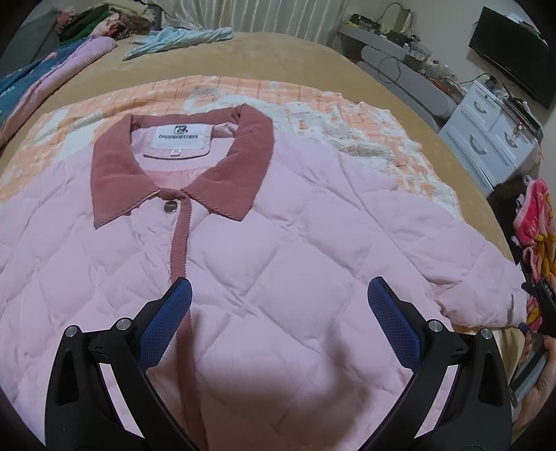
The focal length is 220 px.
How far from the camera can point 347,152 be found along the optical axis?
308 millimetres

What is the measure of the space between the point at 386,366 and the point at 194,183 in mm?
244

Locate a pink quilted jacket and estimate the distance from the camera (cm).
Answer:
(285,257), 17.3 cm

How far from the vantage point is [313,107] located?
36.4 cm

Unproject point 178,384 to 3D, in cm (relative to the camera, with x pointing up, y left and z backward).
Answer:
(-11.0, 6.8, -10.6)

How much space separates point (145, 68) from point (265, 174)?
0.60 meters

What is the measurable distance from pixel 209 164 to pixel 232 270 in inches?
4.83

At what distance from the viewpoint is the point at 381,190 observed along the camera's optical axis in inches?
9.18

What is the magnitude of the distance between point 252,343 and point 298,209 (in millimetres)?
123

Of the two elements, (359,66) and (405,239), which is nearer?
(405,239)

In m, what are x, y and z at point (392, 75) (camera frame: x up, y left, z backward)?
(1.168, -0.894, -1.201)

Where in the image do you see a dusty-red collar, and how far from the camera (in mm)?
[240, 166], 209 mm

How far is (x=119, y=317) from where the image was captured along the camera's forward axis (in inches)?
4.70

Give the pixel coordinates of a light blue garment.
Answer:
(181, 37)

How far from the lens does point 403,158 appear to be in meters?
0.34

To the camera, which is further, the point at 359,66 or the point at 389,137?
the point at 359,66

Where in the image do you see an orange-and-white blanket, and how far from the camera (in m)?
[366,138], 0.340 m

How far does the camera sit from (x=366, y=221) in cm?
20.0

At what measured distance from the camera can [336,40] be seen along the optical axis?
1.81 meters

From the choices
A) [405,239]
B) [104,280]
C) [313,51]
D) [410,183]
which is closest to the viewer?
[104,280]

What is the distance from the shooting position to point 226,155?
217mm
